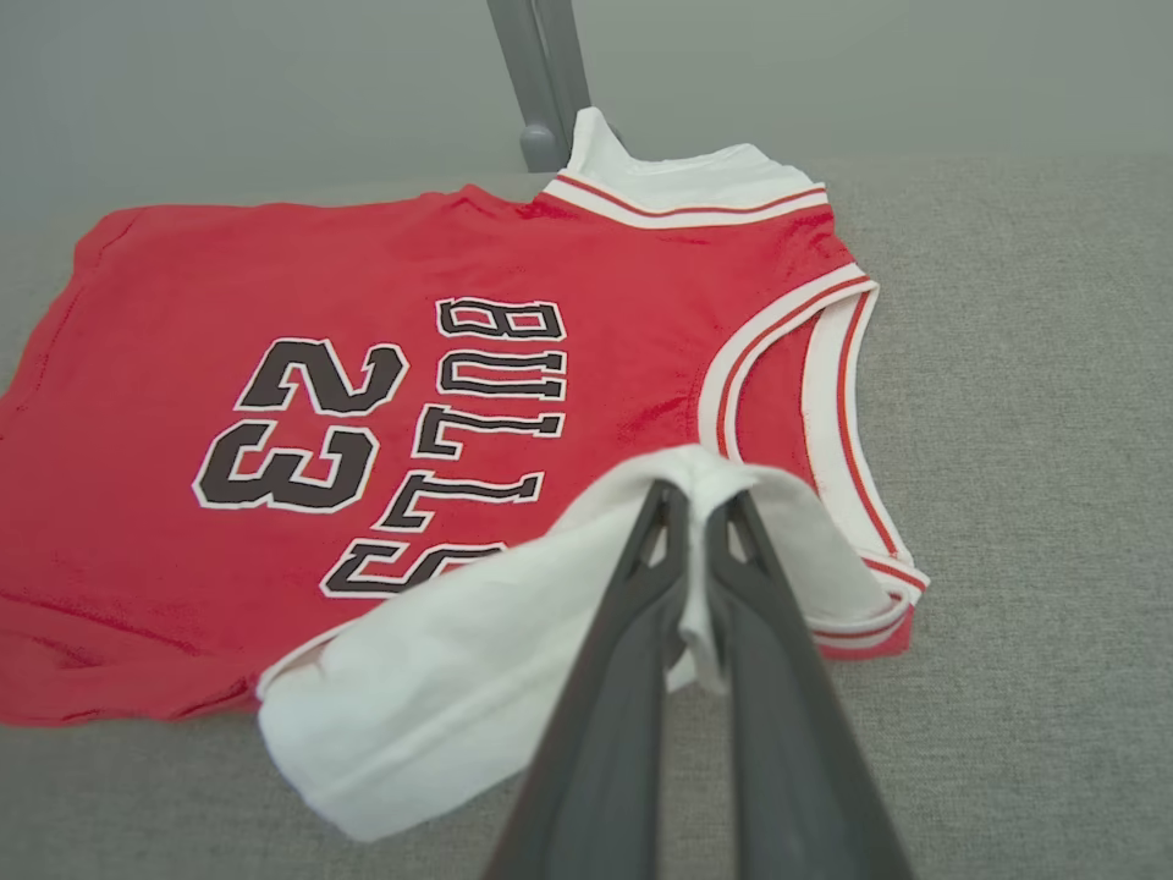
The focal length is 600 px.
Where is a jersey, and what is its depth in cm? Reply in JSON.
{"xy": [138, 293], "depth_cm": 32.2}
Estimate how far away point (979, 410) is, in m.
0.255
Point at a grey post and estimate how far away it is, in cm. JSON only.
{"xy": [540, 73], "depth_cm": 59.0}
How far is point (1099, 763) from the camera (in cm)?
18.7
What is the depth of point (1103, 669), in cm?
20.0
